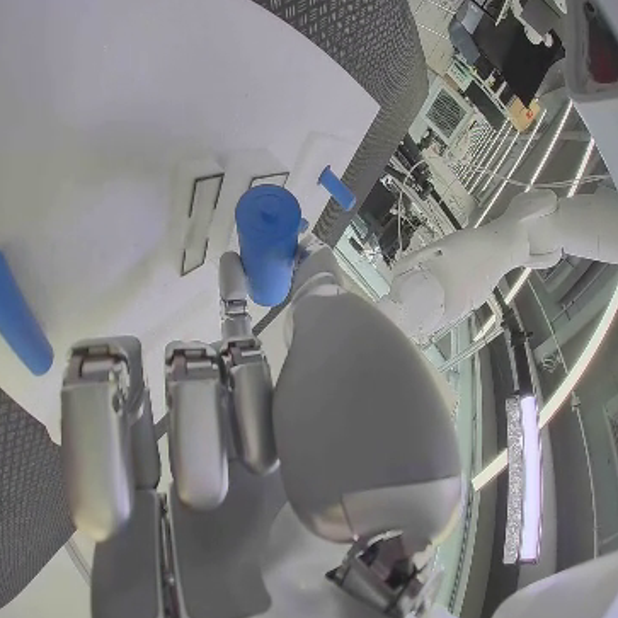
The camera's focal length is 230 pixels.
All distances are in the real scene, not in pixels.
Measured point to point, point (329,84) and point (247,142) are 85 millimeters apart.
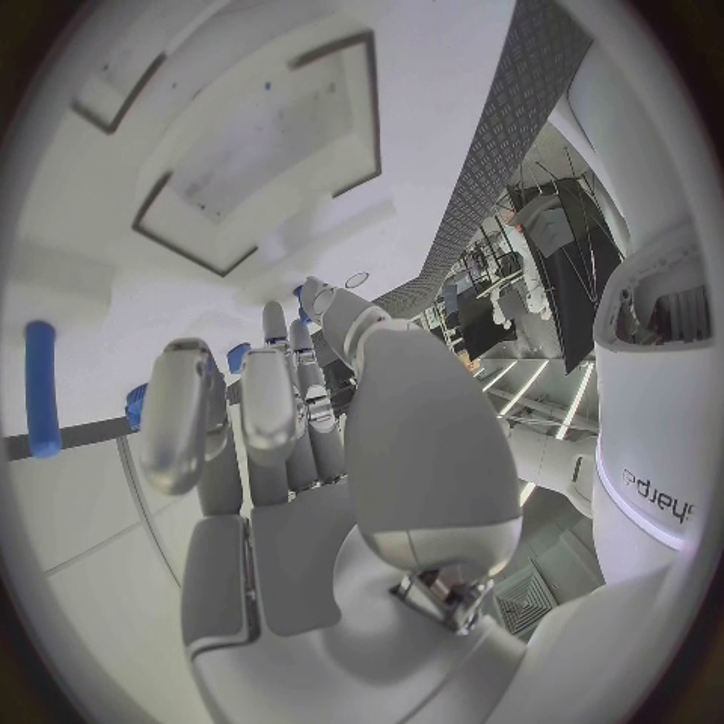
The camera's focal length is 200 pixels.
Measured point to point, point (462,317) and point (202,335) are 2612 millimeters apart.
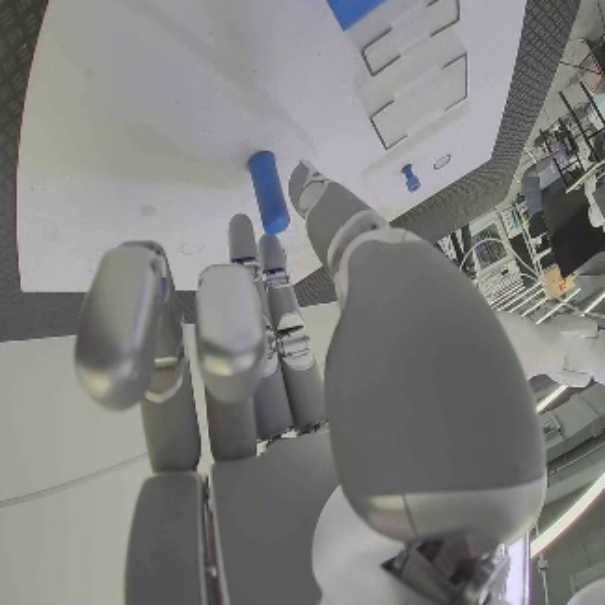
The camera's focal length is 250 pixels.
Measured point to point, point (235,153) and point (503,136) are 316 millimeters apart.
